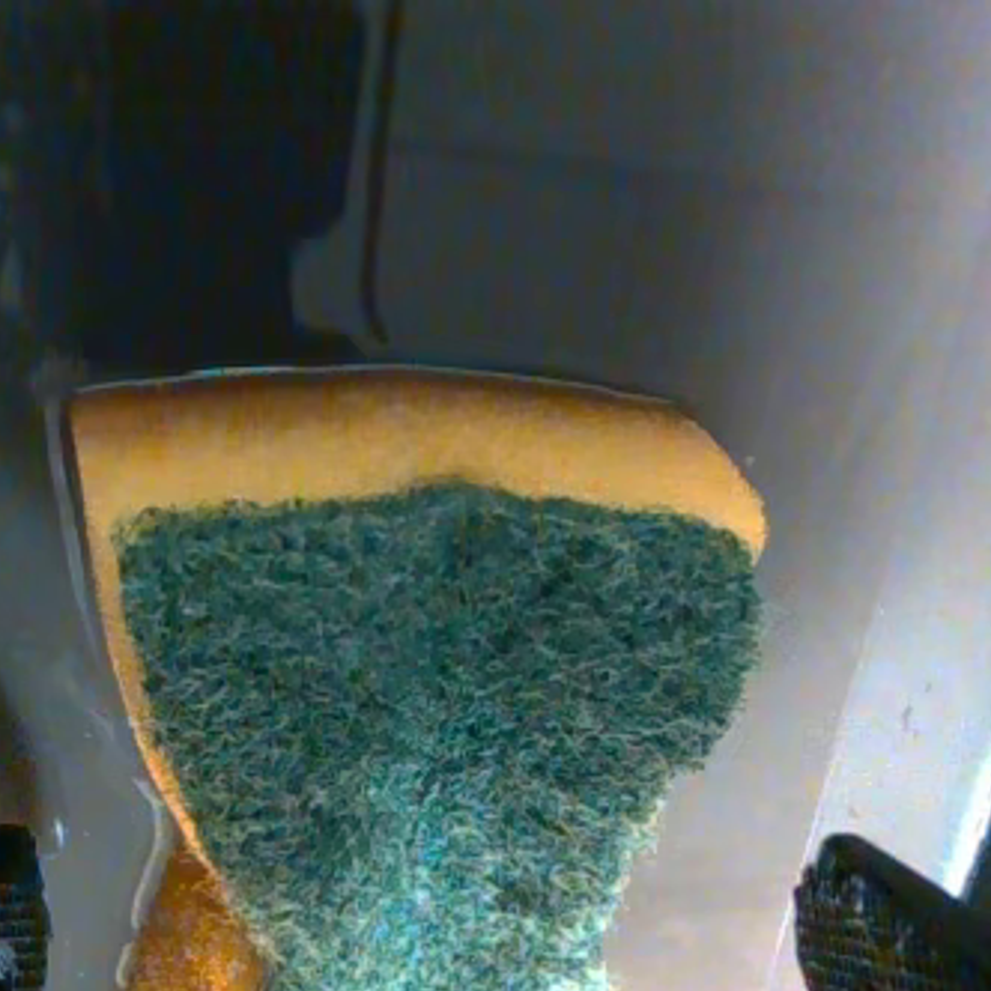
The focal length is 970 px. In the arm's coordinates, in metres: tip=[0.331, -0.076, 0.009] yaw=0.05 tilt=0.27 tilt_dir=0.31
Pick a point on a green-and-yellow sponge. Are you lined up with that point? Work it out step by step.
Green-and-yellow sponge: pixel (434, 717)
Where the gripper would land: (418, 882)
Offset right in the picture ≈ -0.001 m
Offset up in the picture ≈ 0.023 m
Picture right, in the arm's axes = (cos(yaw), sin(yaw)) = (cos(0.05), sin(0.05)) = (0.999, 0.050)
Picture up, in the arm's axes = (-sin(yaw), cos(yaw)) = (-0.050, 0.999)
Move = offset right × picture right + offset up × picture up = -0.001 × (0.999, 0.050) + 0.023 × (-0.050, 0.999) = (-0.002, 0.023) m
Goal = tip + move = (0.331, -0.076) + (-0.002, 0.023) = (0.329, -0.053) m
Length of the move = √((-0.002)² + 0.023²) = 0.023 m
Lined up (within 0.02 m)? 0.023 ≥ 0.02, so no
